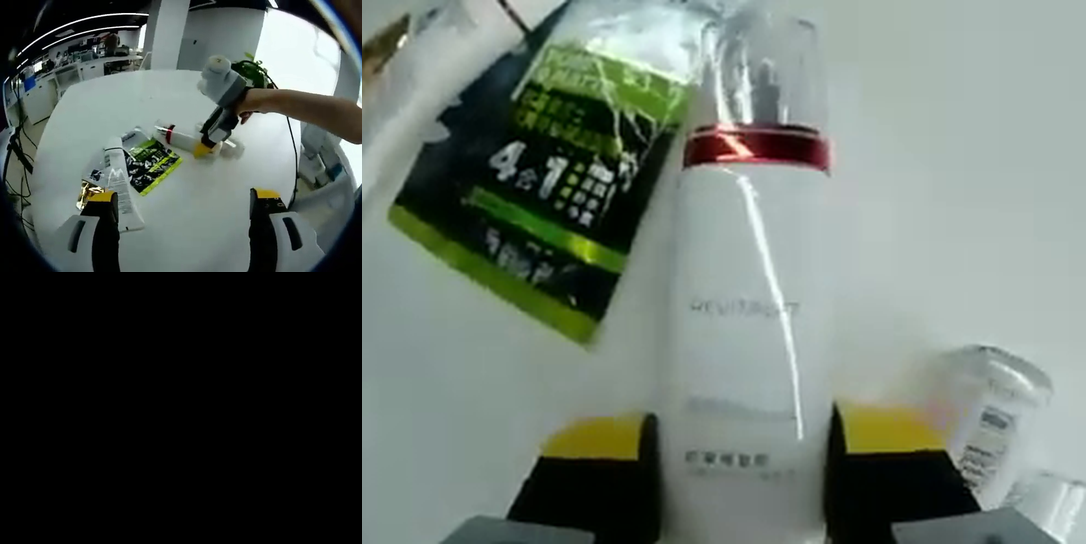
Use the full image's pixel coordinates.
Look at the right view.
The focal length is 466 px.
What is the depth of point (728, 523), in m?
0.083
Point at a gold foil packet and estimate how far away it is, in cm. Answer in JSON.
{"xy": [376, 57], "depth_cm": 19.5}
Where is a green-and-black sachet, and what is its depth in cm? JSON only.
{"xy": [568, 174], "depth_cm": 15.7}
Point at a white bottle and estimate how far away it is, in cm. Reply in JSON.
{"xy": [745, 404], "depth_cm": 9.2}
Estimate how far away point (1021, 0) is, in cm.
17.0
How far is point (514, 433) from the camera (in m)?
0.129
